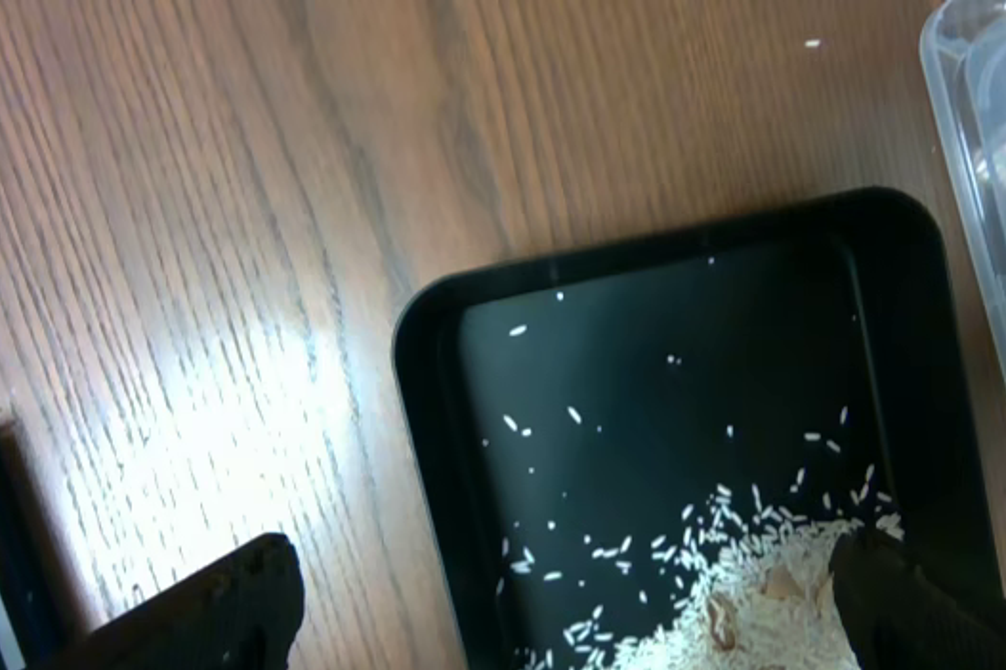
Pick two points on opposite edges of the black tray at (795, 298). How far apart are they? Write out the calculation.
True size ≈ 19.1 cm
Edges: (422, 484), (965, 386)
Apparent size = sqrt((965 - 422)^2 + (484 - 386)^2) = 552 px
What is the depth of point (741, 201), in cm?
24.2
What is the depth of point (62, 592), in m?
0.225
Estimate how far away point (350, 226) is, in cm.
22.8
